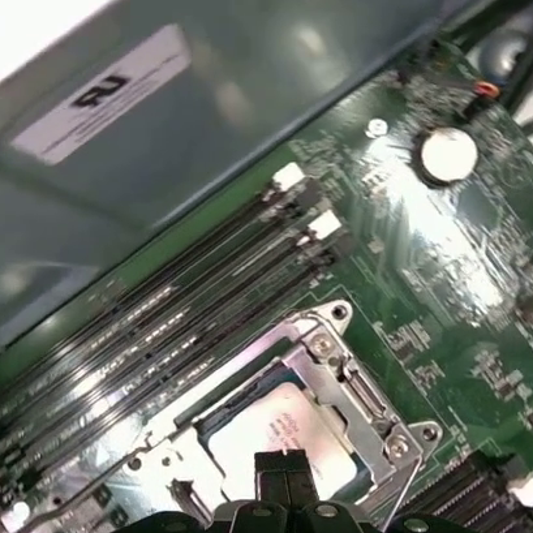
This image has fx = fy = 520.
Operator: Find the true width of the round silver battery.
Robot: 2.1 centimeters
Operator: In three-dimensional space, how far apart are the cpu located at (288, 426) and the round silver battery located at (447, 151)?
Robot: 11.4 centimeters
